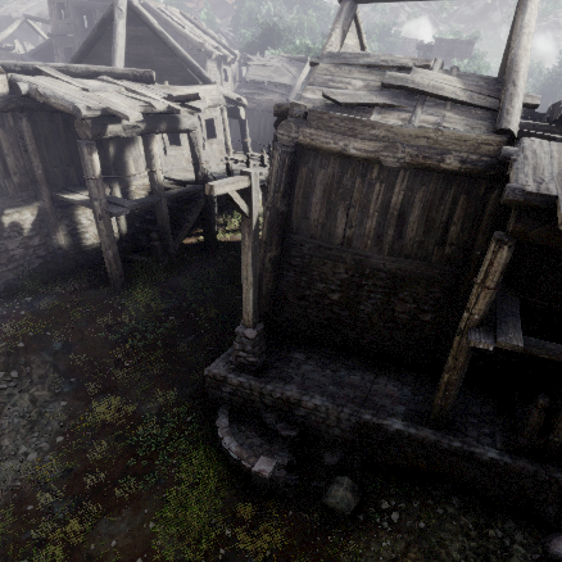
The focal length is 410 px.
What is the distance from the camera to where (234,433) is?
31.8ft

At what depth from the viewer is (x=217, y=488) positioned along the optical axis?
8.87 metres

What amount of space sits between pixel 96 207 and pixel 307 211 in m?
6.31

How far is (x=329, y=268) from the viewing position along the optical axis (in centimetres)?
1072

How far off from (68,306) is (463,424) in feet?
37.5

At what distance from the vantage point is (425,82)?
9.49 m

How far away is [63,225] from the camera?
568 inches

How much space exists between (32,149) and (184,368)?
7580 millimetres

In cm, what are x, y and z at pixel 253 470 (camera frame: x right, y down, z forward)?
(-56, 401, 840)

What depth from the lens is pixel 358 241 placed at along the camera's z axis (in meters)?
10.1

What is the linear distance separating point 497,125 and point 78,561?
11888 millimetres

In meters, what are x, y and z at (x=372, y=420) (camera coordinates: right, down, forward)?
(2.06, 3.10, 8.66)

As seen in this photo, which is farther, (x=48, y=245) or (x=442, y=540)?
(x=48, y=245)

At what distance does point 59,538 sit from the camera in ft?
26.8

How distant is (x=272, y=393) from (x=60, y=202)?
9.51 metres

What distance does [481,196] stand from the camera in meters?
8.70

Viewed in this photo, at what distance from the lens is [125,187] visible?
53.4ft

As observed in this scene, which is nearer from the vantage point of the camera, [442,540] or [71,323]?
[442,540]

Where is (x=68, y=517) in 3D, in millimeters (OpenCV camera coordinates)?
(-4325, 4898, 8520)

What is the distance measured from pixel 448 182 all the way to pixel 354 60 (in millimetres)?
3983

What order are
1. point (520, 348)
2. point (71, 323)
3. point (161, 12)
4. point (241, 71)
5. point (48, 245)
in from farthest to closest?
point (241, 71), point (161, 12), point (48, 245), point (71, 323), point (520, 348)

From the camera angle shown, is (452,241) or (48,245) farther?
(48,245)

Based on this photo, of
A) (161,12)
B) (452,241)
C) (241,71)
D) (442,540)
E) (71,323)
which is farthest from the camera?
(241,71)
